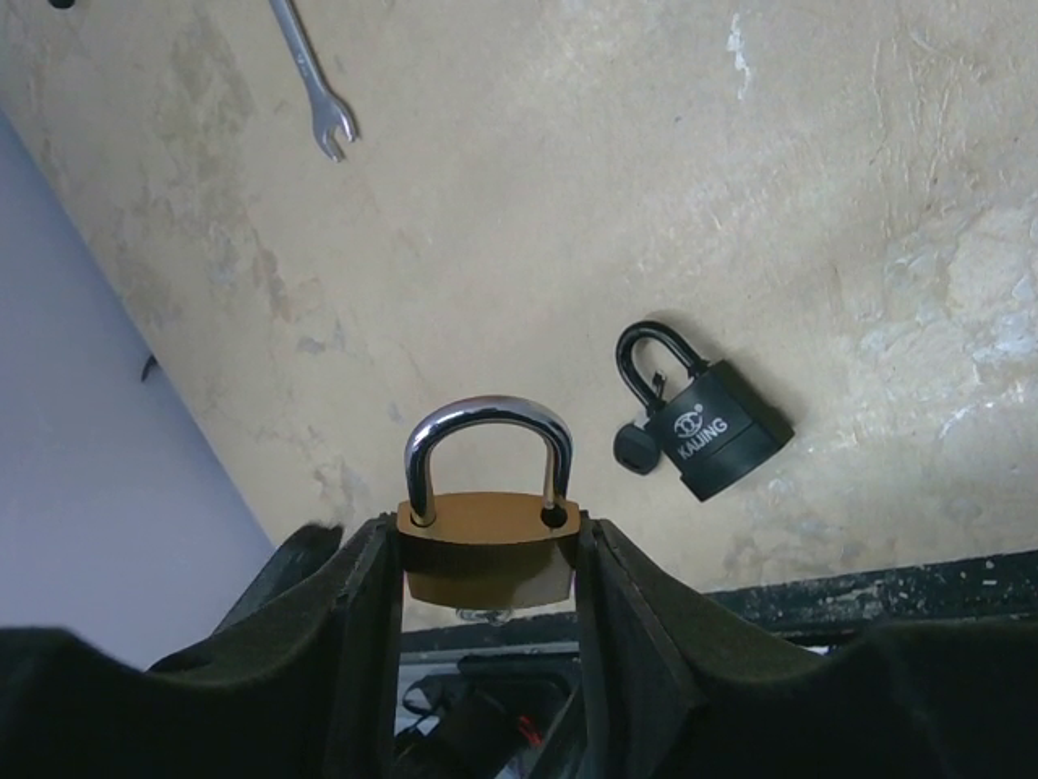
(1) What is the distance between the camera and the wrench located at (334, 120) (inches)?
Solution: 16.6 inches
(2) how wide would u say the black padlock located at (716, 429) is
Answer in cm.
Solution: 5.3 centimetres
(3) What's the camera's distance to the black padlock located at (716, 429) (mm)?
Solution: 319 millimetres
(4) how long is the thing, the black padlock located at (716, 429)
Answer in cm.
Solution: 8.5 centimetres
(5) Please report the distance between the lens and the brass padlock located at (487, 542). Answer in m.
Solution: 0.136 metres
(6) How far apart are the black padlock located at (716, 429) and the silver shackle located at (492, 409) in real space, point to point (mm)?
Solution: 208 millimetres
